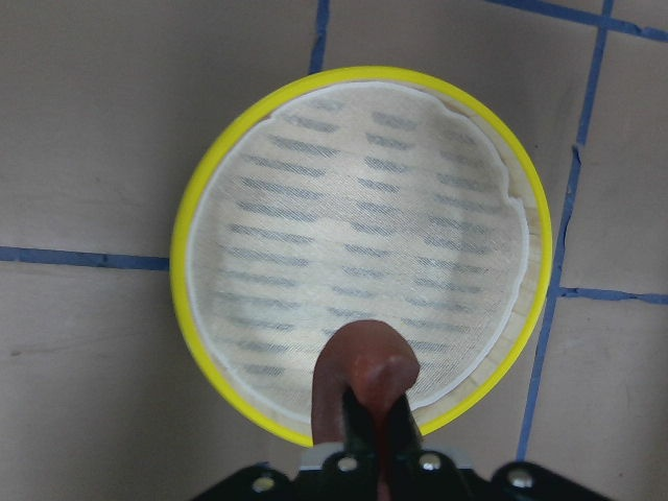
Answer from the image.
1. Less than 710 millimetres between the lens and point <5, 204>? (Y/N)
Y
2. Checking: how far is point <431, 125> from my camera right now?
300 millimetres
3. Distance of point <579, 420> from the lens?
475 millimetres
4. What's the z-distance of point <28, 20> from the camera?
320 millimetres
5. Estimate depth: point <71, 17>.
325 millimetres
6. Point <71, 17> from point <25, 188>, distance?
121 millimetres
